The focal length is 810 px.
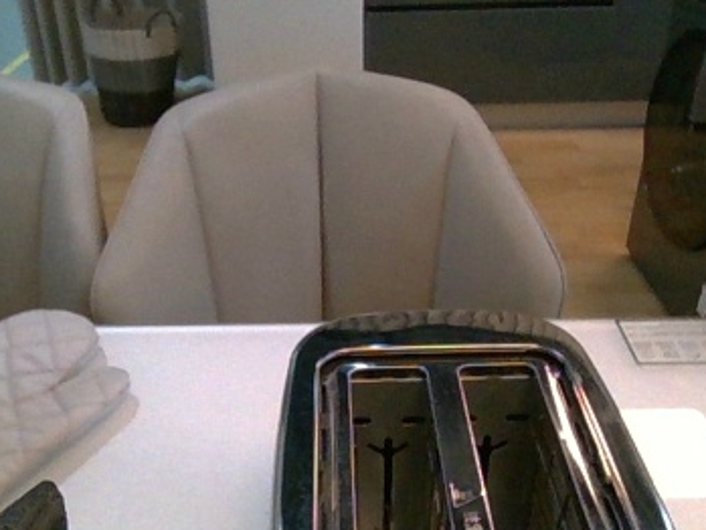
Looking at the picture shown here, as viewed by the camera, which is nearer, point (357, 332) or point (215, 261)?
point (357, 332)

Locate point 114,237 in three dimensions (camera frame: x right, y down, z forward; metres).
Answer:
(-0.250, -0.028, 0.843)

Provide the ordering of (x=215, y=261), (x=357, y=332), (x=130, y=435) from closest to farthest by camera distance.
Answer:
(x=357, y=332) → (x=130, y=435) → (x=215, y=261)

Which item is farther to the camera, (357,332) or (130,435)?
(130,435)

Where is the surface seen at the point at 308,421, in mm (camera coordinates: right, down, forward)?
(-20, 70, 355)

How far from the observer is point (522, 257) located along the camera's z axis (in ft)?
2.815

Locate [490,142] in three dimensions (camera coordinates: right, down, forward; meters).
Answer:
(0.152, -0.134, 0.913)

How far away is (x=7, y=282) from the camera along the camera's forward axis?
95.0cm

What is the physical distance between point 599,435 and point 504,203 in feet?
1.796

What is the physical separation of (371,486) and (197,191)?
1.737 feet

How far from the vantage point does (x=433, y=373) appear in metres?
0.391

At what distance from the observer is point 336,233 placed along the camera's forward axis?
0.933 metres

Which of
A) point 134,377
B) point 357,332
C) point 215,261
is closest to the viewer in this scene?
point 357,332

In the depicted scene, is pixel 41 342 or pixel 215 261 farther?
pixel 215 261

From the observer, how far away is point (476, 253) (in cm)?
89.1

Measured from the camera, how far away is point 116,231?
0.847 m

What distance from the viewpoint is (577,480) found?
332 millimetres

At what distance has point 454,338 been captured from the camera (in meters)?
0.408

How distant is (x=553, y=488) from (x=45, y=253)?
2.288ft

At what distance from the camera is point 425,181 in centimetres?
91.4

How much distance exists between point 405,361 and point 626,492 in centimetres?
12.2

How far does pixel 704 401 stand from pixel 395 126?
0.436 meters

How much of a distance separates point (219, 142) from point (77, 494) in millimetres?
440
